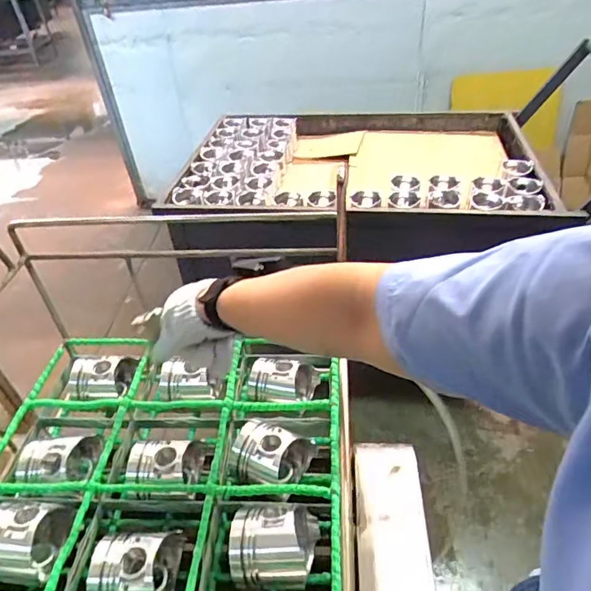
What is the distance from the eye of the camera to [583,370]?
0.793ft

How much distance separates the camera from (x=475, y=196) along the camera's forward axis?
1.265m

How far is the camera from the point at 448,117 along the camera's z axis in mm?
1699

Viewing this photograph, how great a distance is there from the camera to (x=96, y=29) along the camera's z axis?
7.347 ft

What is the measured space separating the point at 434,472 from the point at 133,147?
2.255 metres

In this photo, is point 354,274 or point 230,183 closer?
point 354,274

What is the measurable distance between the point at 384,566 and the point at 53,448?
46.0 centimetres

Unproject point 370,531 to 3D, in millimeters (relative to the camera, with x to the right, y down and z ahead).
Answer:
(92, 292, 586)

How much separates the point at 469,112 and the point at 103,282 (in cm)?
154.3

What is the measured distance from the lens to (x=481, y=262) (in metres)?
0.306

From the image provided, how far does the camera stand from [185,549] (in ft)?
2.040

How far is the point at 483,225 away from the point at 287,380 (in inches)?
30.16

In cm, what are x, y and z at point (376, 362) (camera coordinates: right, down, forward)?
(6.8, 5.7, 39.9)

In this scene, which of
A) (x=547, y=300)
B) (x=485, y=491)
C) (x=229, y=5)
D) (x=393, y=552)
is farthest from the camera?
(x=229, y=5)

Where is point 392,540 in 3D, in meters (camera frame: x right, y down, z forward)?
(0.118, 0.299, 0.577)

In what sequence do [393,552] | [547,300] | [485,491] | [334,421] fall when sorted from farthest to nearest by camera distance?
[485,491]
[334,421]
[393,552]
[547,300]

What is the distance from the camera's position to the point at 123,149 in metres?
2.706

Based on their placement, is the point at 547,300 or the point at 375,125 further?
the point at 375,125

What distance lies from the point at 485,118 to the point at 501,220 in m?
0.704

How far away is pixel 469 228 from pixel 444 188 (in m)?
0.145

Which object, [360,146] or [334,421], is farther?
[360,146]

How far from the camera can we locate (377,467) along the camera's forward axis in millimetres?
657

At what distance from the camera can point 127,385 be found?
0.831 meters
